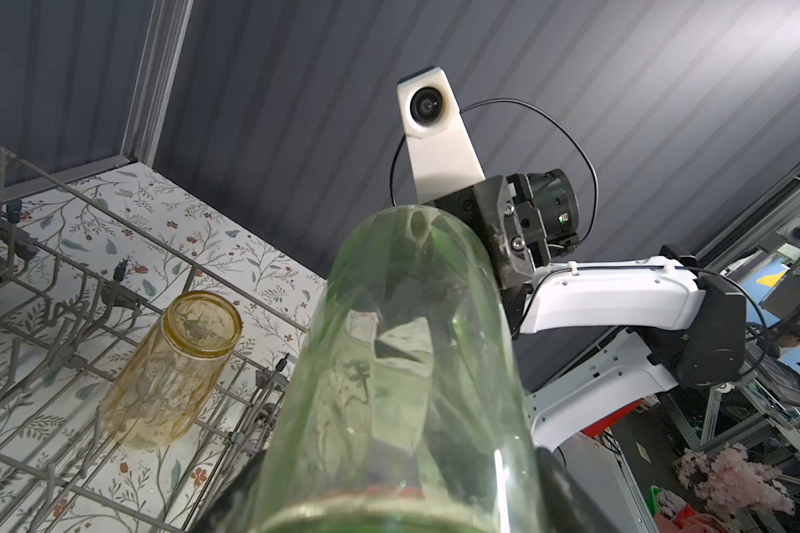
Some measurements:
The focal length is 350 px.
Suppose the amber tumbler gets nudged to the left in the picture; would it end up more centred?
no
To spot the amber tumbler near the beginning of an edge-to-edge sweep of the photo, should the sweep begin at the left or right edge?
left
